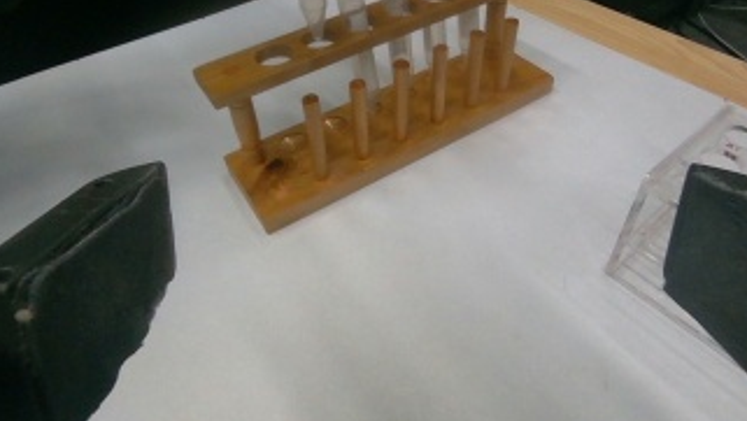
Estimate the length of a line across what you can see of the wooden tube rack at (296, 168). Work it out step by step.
True size ≈ 19.4 cm
Opposite edges: (240, 147), (513, 46)
Size in pixels = √((513 − 240)² + (147 − 46)²) = 291 px
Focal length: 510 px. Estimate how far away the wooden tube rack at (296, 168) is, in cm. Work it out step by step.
Depth = focal length × true size ÷ size in pixels = 510 × 19.4 ÷ 291 = 34.0 cm
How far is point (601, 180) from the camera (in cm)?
32.1
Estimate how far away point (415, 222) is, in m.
0.306
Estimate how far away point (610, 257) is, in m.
0.262
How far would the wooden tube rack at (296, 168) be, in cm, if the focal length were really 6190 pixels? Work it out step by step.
Depth = focal length × true size ÷ size in pixels = 6190 × 19.4 ÷ 291 = 412.7 cm
